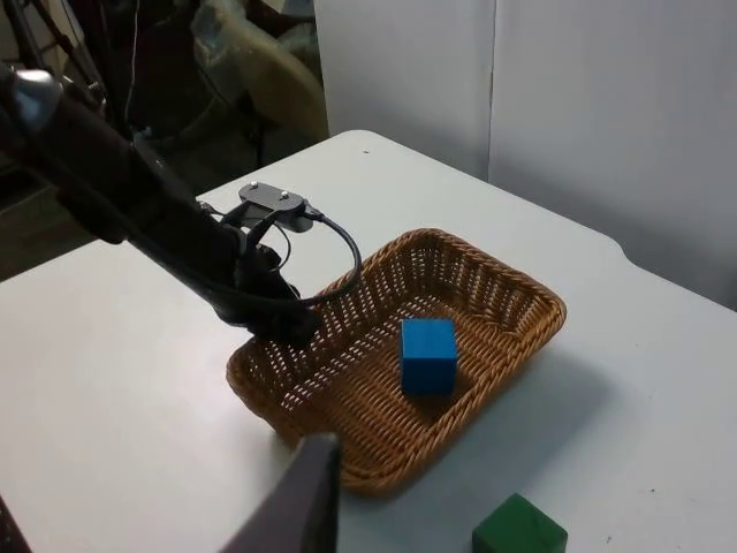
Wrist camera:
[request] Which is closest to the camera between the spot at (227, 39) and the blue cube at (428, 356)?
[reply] blue cube at (428, 356)
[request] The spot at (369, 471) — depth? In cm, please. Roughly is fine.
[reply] 54
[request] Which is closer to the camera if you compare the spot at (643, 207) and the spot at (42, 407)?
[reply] spot at (42, 407)
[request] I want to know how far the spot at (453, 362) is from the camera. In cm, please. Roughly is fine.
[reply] 64
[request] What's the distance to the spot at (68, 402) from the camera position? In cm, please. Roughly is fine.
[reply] 71
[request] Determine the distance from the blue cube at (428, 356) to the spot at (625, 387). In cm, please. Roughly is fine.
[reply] 20
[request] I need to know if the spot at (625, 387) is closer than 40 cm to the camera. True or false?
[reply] False
